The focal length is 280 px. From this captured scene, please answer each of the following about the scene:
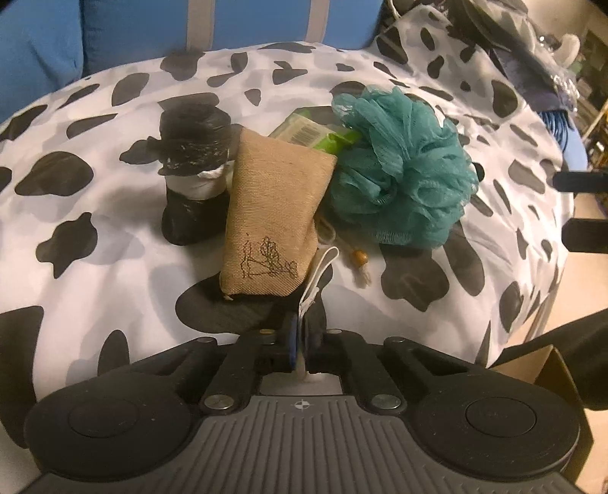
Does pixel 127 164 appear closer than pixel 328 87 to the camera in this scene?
Yes

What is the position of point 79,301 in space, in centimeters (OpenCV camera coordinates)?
(-14.2, 3.1, 13.8)

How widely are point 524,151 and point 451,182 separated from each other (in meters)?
0.40

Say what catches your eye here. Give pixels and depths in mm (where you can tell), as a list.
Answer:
- white loop strap (314, 280): 169 mm
- burlap pouch (272, 217): 155 mm
- black-wrapped roll (194, 167): 145 mm
- cow-print bed cover (95, 213): 176 mm
- teal mesh pouf (403, 167)
- green packet (308, 131): 186 mm

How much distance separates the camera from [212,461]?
4.1 cm

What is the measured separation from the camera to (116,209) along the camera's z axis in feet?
0.60

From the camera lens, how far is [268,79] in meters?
0.32

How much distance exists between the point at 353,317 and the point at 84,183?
251 mm

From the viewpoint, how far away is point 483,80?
1.316 feet

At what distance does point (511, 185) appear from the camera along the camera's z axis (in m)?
0.33

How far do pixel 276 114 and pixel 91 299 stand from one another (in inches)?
10.00

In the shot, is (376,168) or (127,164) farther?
(127,164)

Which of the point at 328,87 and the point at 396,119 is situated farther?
the point at 328,87

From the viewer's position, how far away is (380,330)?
17.6cm

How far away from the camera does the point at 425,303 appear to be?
7.73 inches

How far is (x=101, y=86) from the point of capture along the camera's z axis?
0.853 feet

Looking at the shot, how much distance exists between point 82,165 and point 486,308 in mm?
398

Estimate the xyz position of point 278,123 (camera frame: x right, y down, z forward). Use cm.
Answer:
(-2.4, -13.7, 27.6)
